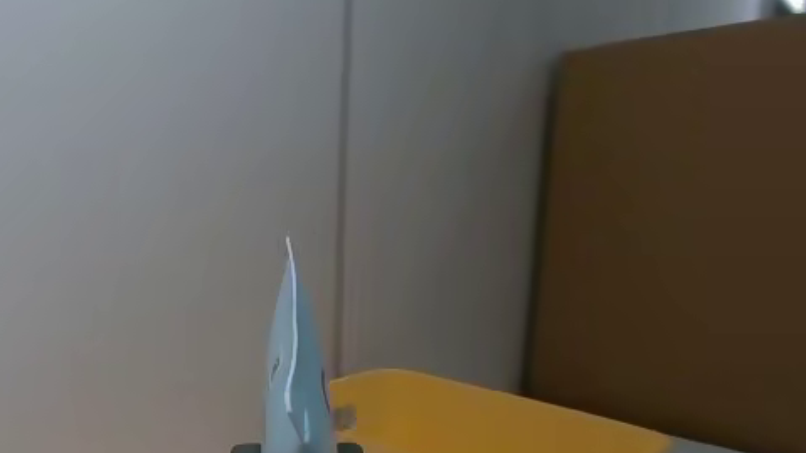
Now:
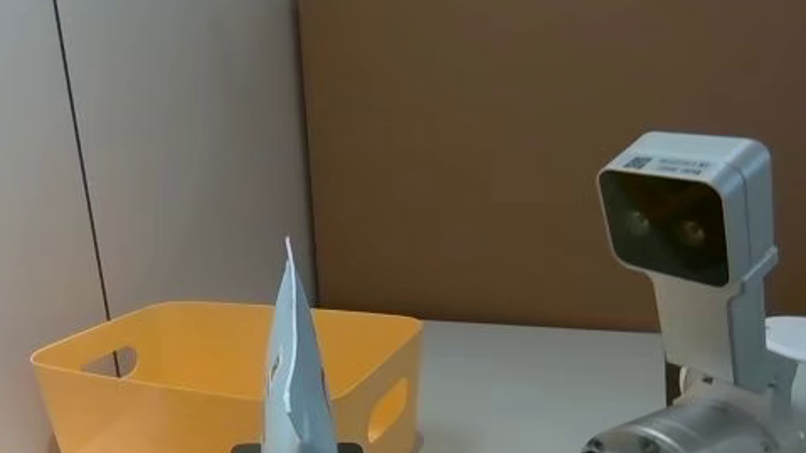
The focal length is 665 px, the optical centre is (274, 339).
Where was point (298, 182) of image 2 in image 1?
[526, 267]
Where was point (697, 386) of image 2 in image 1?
out of view
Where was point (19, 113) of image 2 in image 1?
[302, 183]
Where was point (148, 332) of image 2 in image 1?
[372, 394]
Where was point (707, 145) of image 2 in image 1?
out of view
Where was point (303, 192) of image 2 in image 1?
[529, 278]
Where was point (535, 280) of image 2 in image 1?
[789, 410]
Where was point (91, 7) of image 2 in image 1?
[376, 94]
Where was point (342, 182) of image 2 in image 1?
[574, 274]
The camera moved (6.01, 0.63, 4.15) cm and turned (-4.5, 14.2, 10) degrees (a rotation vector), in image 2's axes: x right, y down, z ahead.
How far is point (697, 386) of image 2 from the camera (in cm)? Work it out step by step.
Match in image 1: out of view, so can't triangulate
Depth by eye ≈ 28.3 cm
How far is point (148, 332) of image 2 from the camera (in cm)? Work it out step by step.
Match in image 1: (372, 394)
Lens distortion: small
With the camera's turn undone = (372, 394) rotated by (4.5, -14.2, -10) degrees = (210, 338)
Disparity in x = 210 − 148 = 62 px
Pixels from centre = 210 − 274 = -64 px
Depth = (focal length × move right − pixels from centre × move ahead) ÷ disparity = (665 × 6.01 − (-64) × 4.15) ÷ 62 = (3996.65 − (-265.6)) ÷ 62 = 4262.25 ÷ 62 = 68.7 cm
